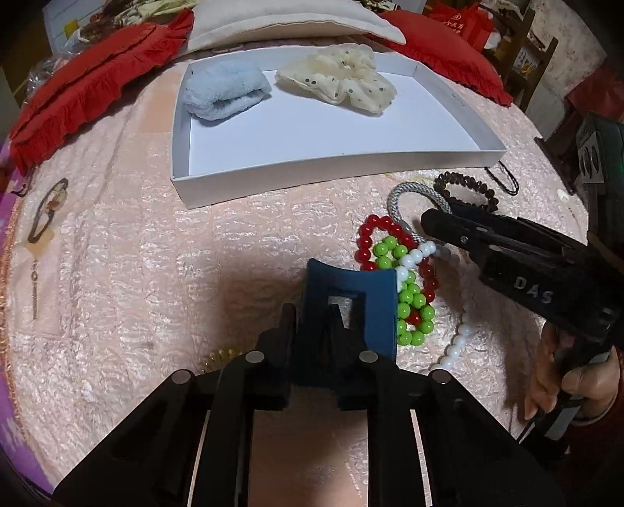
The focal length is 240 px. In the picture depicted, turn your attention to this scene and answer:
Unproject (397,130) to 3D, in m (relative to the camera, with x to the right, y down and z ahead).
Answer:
(0.090, -0.128, 0.210)

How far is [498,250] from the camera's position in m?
0.086

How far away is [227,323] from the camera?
12.9 centimetres

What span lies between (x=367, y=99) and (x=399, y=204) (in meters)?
0.116

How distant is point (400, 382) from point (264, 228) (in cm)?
12.1

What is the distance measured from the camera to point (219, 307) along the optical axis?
5.19 inches

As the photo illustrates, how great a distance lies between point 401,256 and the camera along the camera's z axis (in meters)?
0.150

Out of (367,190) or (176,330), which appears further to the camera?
(367,190)

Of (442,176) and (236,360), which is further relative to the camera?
(442,176)

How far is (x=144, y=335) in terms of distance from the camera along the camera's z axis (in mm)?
118

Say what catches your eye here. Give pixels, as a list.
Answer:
- gold coil tie (218,357)
- hair tie (46,210)
- red bracelet (370,234)

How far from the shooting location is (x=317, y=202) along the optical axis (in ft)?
0.544

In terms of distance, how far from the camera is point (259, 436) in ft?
0.345

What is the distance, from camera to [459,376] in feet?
0.420

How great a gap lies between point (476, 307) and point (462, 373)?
51 mm

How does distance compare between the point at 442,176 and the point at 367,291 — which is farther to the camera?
the point at 442,176

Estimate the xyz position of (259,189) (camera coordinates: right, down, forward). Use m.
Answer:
(-0.034, -0.045, 0.159)

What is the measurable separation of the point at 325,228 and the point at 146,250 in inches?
4.90
